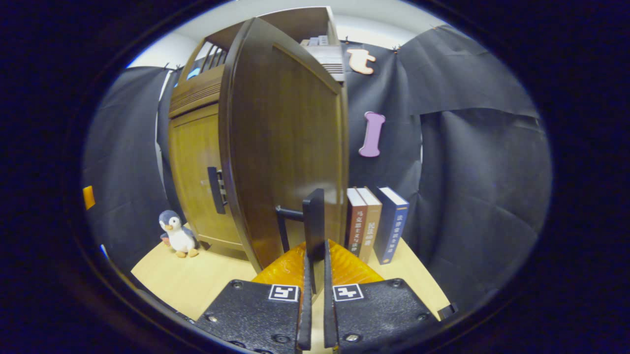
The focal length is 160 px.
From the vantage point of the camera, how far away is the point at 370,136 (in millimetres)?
859

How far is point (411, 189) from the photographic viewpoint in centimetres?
94.5

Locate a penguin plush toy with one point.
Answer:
[177,235]

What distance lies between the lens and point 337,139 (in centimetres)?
31.2

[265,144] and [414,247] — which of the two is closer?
[265,144]

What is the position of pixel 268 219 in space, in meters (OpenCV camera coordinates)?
(-0.040, 0.037, 0.125)

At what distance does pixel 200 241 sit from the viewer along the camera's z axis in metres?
0.485

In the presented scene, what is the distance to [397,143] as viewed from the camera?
0.875 meters

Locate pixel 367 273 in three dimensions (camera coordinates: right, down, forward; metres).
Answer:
(0.034, 0.067, 0.081)

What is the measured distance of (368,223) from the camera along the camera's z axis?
1.349 ft

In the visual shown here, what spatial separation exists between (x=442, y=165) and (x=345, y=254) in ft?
2.859

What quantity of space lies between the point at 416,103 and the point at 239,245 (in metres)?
1.236

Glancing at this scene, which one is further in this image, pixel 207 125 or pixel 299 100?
pixel 207 125

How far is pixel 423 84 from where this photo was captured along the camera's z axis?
0.587 m

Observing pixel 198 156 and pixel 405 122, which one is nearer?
pixel 198 156

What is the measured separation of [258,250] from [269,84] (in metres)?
0.160

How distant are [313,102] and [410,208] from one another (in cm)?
107.5

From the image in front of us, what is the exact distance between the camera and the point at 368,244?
0.439 metres
